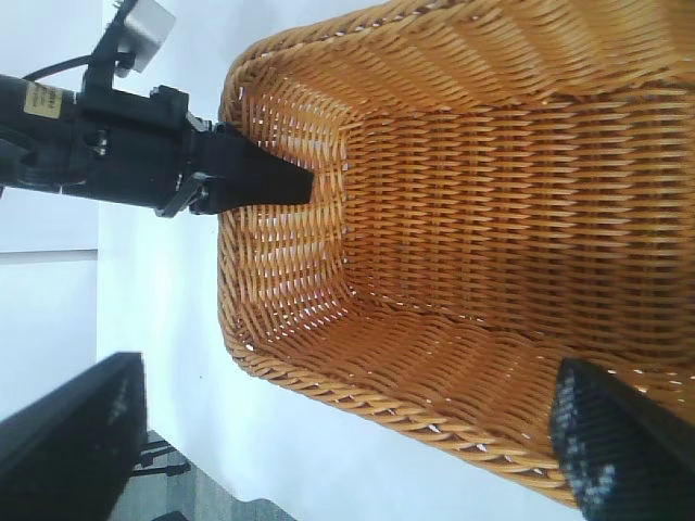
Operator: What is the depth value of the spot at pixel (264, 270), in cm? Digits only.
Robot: 33.0
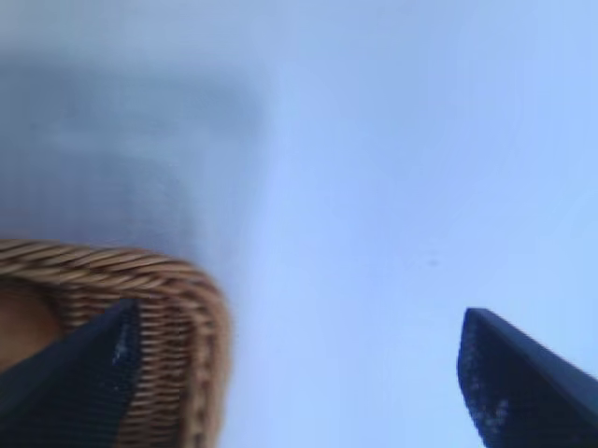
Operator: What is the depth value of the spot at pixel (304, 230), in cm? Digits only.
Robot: 28.5
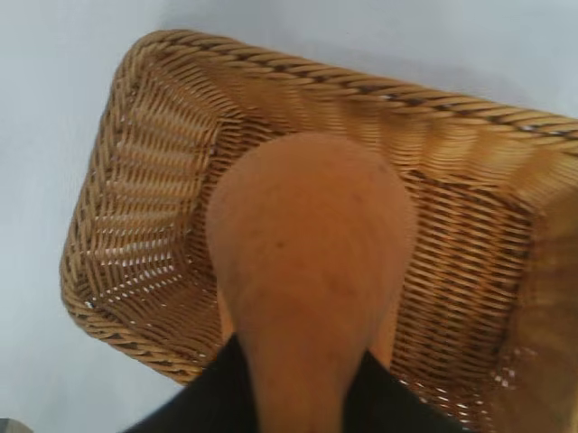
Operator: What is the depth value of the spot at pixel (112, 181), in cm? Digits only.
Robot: 26.7
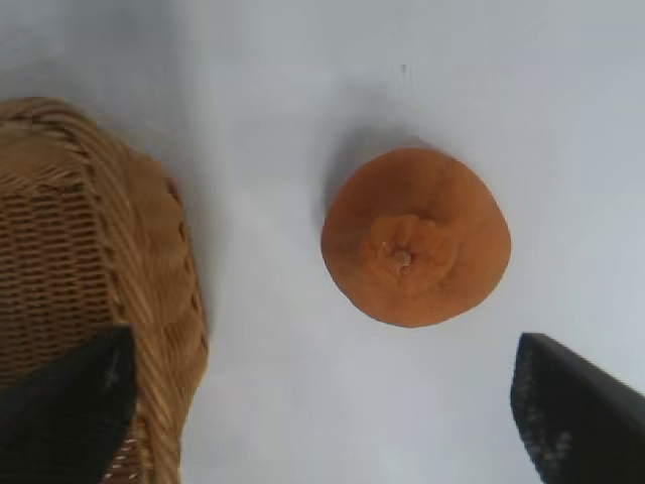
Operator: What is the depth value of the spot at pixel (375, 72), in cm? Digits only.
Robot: 24.9
